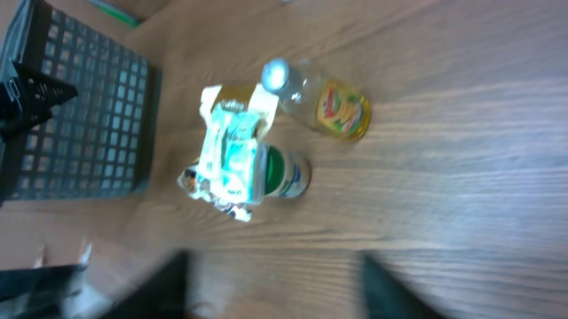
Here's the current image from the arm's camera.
Query: Please say if the bottle located at (322, 102) is on the left or right of the tool.
Result: right
Query: Vertically, in the tool's frame, how far is it from the tool tip's line to the bottle located at (322, 102)? [centimeters]
Result: up: 0.3
Query: Ignoring left-right and up-down, how far ahead of the fingers along the approach axis is the bottle located at (322, 102)? [centimeters] Number only.
Result: 21.2
